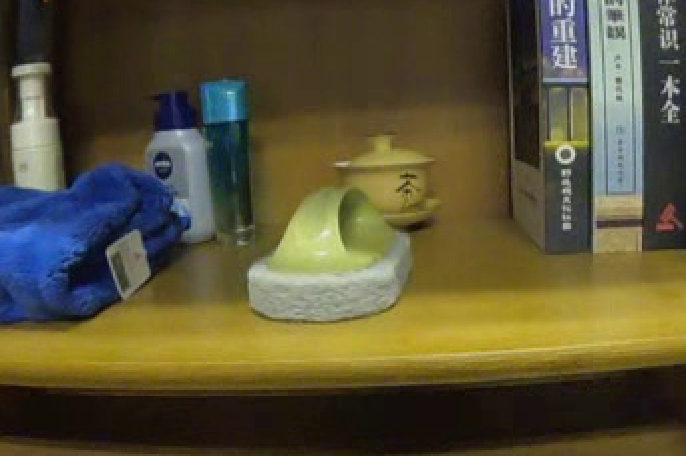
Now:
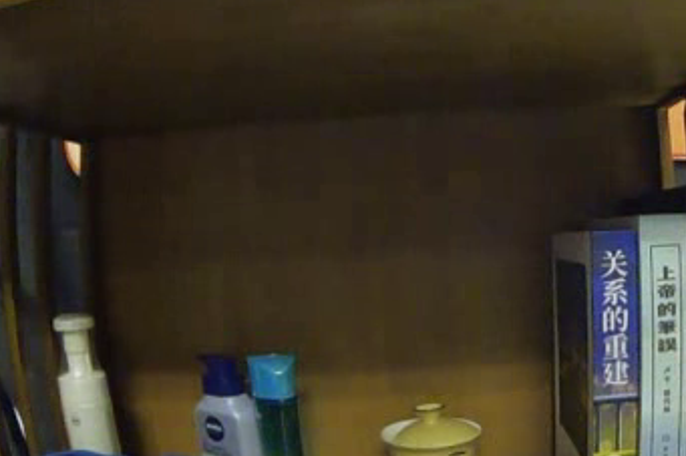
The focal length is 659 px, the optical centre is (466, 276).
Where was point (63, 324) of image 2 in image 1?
[21, 70]
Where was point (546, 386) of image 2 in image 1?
[501, 124]
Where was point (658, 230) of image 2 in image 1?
out of view
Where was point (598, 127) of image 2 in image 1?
out of view
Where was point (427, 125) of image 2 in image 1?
out of view
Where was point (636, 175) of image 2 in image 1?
out of view
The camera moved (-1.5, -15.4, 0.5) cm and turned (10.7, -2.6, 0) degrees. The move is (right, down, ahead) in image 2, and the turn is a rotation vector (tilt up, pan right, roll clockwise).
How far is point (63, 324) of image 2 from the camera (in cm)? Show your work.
In image 1: (21, 70)
Lens distortion: too large to triangulate
Estimated depth ≈ 47.9 cm
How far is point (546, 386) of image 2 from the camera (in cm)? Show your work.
In image 1: (501, 124)
Lens distortion: too large to triangulate
Estimated depth ≈ 61.6 cm
